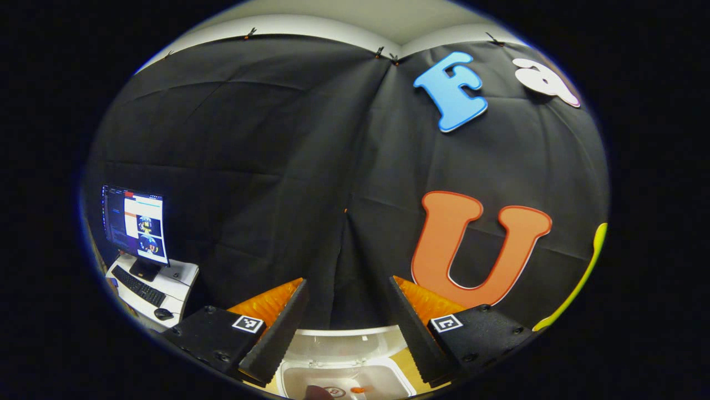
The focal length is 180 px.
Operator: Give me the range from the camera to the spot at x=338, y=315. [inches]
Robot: 24.9 in
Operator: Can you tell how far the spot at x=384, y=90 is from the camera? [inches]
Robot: 22.4 in
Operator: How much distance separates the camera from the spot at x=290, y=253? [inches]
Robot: 23.0 in
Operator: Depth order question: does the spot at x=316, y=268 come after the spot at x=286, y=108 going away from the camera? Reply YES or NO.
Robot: YES
